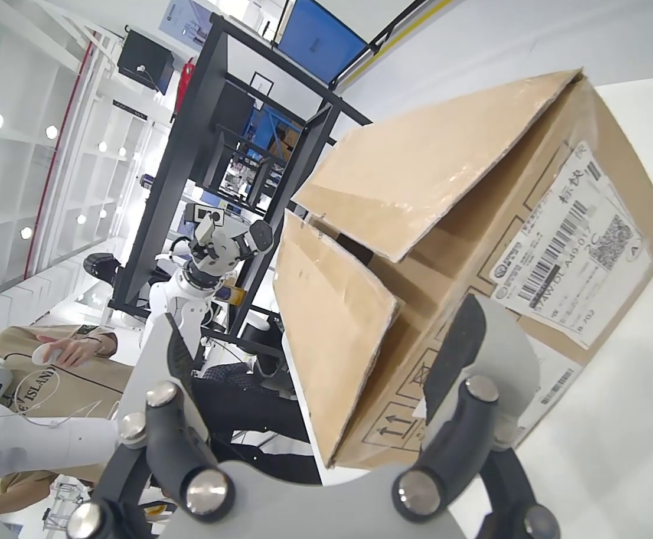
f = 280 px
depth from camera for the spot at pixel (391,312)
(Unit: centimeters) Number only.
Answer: 13.5
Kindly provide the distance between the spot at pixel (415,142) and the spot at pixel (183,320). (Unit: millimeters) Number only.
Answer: 515
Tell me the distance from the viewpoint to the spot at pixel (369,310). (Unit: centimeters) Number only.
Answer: 15.5
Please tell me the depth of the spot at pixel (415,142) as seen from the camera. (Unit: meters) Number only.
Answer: 0.193
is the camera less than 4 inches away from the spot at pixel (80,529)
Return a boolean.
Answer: true
